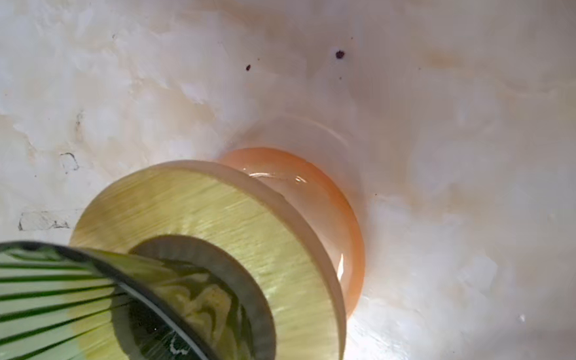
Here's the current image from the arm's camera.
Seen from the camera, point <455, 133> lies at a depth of 20.3 cm.
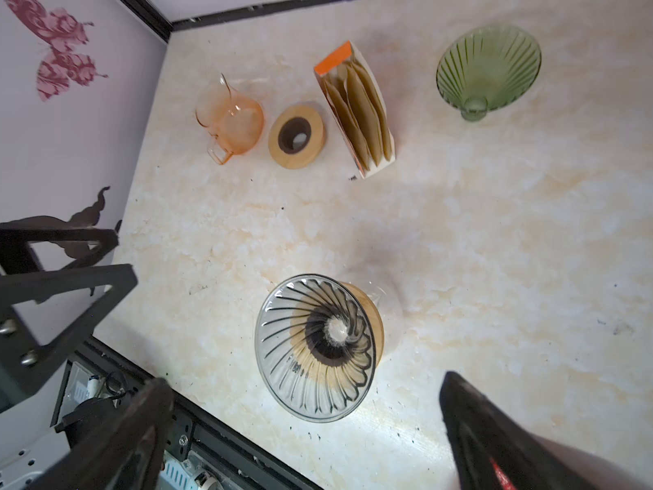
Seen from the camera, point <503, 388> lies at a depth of 33.8 cm.
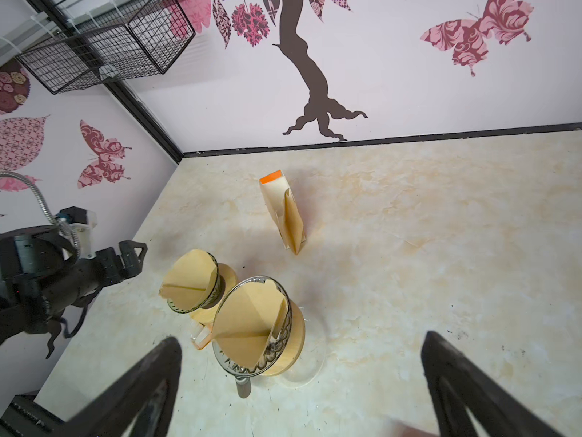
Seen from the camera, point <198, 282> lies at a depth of 44.8 cm.
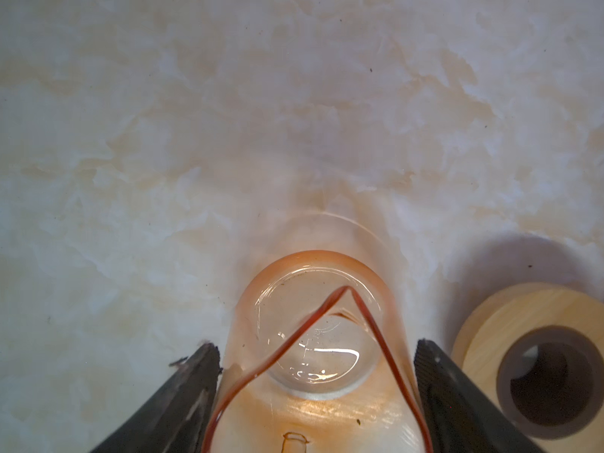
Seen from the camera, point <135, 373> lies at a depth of 17.9 cm.
